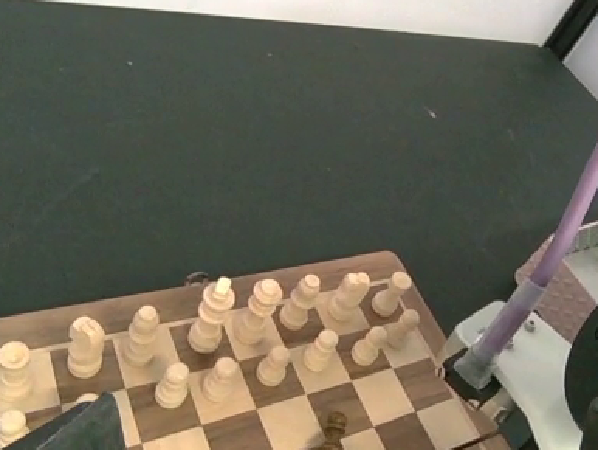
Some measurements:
What's the distance to the point at (278, 213) from the camera position, in m? Format: JSON
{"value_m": 0.463}
Please report the distance between the lens and the point at (391, 325). (in m) Format: JSON
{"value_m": 0.385}
What's the distance to the point at (501, 109) from the camera position, in m? Format: JSON
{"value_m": 0.683}
what is distance of the point at (185, 280) to the camera
(in m) Format: JSON
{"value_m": 0.380}
please estimate depth for the point at (87, 141)
(in m) Format: JSON
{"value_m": 0.451}
